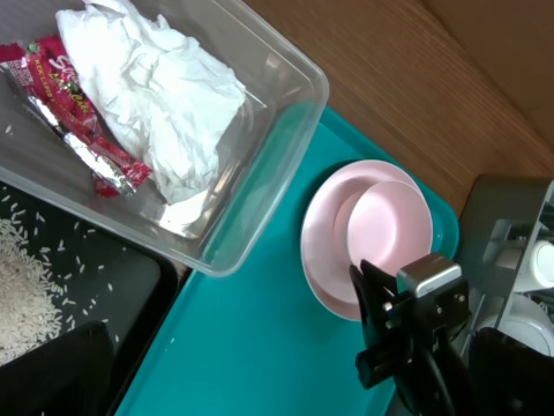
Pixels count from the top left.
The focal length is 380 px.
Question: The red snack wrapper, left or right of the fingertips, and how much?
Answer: left 188 millimeters

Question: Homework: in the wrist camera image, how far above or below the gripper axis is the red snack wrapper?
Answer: up 49 millimeters

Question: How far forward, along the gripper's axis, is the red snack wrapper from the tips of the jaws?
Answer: ~219 millimeters

